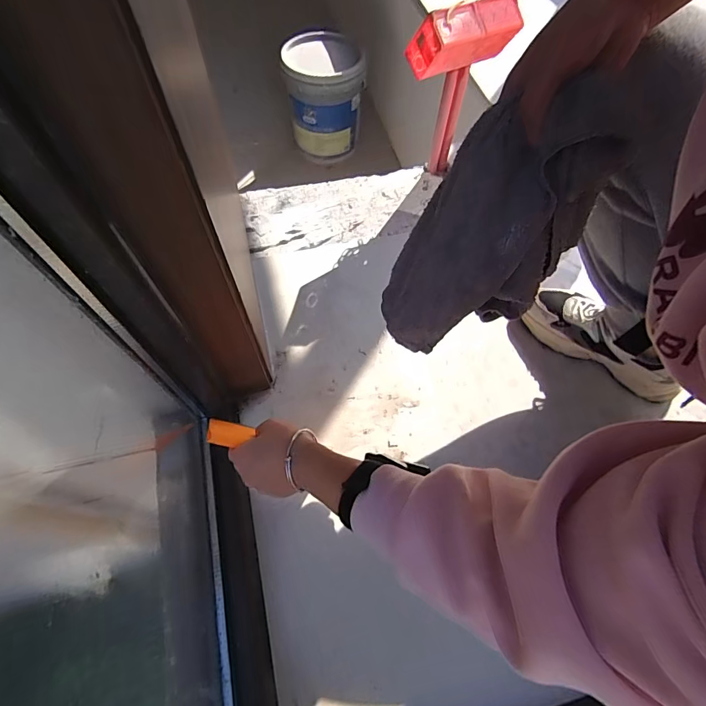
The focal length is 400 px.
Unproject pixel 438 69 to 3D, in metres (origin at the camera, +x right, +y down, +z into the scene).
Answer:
(0.133, -0.442, 0.627)

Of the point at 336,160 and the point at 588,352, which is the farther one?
the point at 336,160

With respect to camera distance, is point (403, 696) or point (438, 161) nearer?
point (403, 696)

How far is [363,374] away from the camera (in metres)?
0.63

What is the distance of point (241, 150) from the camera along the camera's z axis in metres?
1.69

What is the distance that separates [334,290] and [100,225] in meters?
0.45

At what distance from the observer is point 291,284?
0.70 meters

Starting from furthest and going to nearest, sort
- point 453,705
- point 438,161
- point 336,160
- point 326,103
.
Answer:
1. point 336,160
2. point 326,103
3. point 438,161
4. point 453,705

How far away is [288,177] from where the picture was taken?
1.82m

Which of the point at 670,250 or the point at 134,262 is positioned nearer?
the point at 670,250

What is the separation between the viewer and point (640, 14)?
0.928 ft

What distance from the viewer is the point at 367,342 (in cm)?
65.2

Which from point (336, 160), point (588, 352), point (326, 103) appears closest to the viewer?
point (588, 352)

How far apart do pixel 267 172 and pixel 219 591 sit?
1.71 meters

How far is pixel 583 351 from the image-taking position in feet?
2.07

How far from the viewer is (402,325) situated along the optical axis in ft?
1.35

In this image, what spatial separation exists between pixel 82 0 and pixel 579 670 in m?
0.41

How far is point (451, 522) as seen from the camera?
28.0 centimetres

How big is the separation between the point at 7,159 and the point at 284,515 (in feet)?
1.60

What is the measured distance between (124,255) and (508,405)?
1.754 feet

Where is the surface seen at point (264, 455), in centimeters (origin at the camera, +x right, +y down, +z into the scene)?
(-9.0, 10.3, 40.7)

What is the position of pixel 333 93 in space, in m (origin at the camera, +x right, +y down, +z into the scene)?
(-0.070, -0.923, 1.431)

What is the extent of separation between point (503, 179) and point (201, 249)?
0.25m
